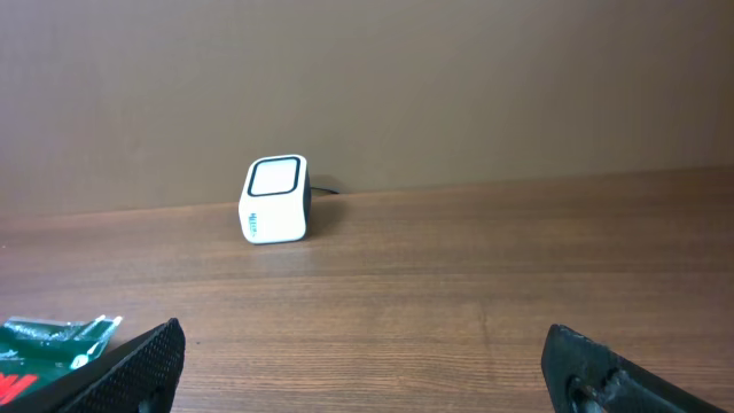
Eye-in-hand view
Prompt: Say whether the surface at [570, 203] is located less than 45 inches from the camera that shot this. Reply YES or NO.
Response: YES

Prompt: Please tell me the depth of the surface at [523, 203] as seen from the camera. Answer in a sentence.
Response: The surface at [523, 203] sits about 21.2 inches away.

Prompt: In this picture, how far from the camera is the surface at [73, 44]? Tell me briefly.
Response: Roughly 22.5 inches.

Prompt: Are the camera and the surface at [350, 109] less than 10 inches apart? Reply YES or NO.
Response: NO

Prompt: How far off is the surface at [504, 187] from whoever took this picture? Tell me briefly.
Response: Depth: 23.3 inches.

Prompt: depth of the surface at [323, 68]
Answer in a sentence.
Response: The camera is 21.9 inches from the surface at [323, 68].

